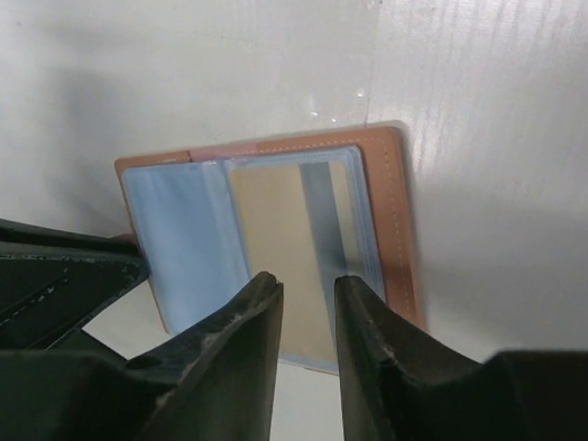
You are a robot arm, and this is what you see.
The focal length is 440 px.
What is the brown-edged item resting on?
It is resting on a pale grey, slightly shiny surface.
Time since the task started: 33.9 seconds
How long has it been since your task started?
33.9 seconds
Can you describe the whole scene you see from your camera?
A flat item with brown edges lies on a pale grey surface, showing a light blue section beside a tan section with a dark stripe. Dark gripper fingers reach in from the bottom, and another black object reaches in from the left.
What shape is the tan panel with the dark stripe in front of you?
Rectangular
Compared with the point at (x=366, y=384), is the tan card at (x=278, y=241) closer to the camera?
No.
